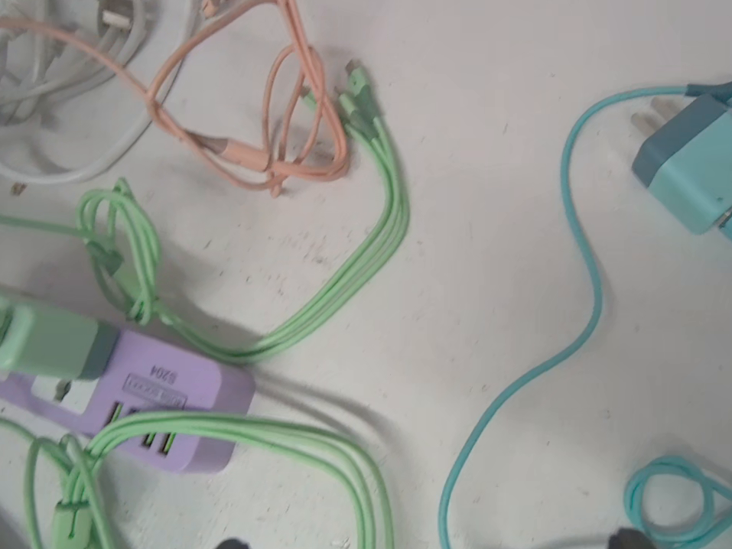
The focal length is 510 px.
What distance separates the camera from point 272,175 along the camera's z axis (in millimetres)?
291

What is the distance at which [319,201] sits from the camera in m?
0.29

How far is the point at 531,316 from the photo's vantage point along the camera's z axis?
0.24 m

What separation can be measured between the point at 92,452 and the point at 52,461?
0.06m

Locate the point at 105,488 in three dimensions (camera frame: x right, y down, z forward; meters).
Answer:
(-0.129, 0.101, 0.270)

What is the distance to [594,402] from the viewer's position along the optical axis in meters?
0.22

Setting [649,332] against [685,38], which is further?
[685,38]

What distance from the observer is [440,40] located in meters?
0.30

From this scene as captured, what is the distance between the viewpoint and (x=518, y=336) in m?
0.23

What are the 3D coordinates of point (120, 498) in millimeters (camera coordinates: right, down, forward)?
(-120, 105, 266)

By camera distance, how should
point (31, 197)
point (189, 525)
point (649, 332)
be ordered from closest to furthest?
point (649, 332), point (189, 525), point (31, 197)

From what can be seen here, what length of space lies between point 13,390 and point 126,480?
68mm

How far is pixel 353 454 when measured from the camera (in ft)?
0.79

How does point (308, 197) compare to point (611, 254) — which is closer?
point (611, 254)

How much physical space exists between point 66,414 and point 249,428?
0.305 ft

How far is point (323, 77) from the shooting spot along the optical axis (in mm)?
282

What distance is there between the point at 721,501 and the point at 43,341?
284 millimetres

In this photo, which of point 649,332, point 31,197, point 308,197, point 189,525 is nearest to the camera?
point 649,332

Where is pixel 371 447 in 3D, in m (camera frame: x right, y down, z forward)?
(0.004, 0.076, 0.239)

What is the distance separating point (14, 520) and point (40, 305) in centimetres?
12.3

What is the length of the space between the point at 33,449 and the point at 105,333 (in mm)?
57

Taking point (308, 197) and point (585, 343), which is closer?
point (585, 343)

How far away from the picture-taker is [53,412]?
25.6cm
